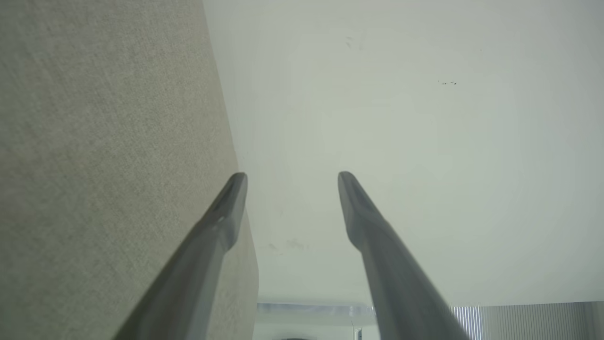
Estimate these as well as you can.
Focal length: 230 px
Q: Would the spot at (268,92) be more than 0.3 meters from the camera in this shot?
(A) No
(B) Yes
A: B
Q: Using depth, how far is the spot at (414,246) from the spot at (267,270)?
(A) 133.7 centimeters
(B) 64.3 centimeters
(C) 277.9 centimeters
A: B
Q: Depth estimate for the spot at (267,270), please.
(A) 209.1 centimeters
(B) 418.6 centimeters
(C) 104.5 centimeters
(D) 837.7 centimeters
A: C
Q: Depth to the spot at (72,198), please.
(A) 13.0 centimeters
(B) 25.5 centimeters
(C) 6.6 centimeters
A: A
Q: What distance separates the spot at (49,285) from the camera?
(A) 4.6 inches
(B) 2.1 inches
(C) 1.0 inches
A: A
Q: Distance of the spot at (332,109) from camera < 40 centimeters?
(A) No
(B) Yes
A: A
